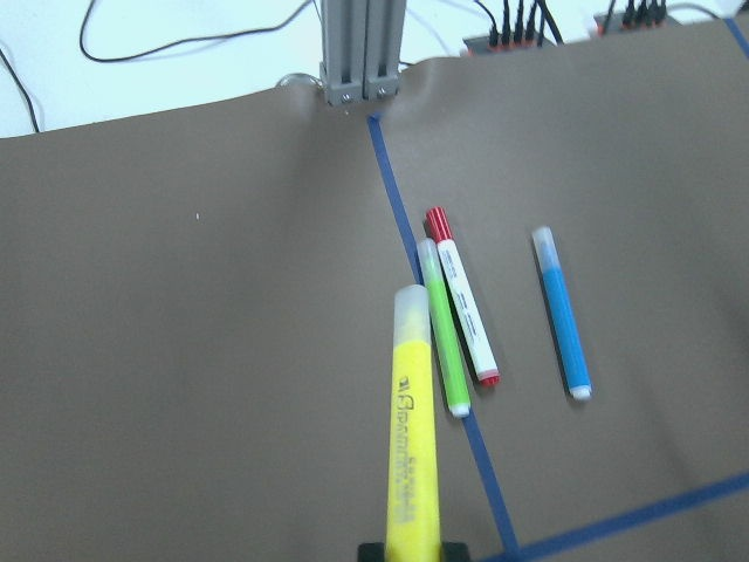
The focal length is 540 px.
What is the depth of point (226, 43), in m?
0.649
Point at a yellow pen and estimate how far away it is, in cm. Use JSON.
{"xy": [412, 541], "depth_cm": 15.4}
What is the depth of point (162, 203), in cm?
44.1
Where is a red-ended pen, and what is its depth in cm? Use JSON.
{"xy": [464, 301], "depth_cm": 41.3}
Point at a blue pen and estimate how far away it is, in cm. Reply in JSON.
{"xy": [563, 319], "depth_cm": 41.5}
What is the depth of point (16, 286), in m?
0.406
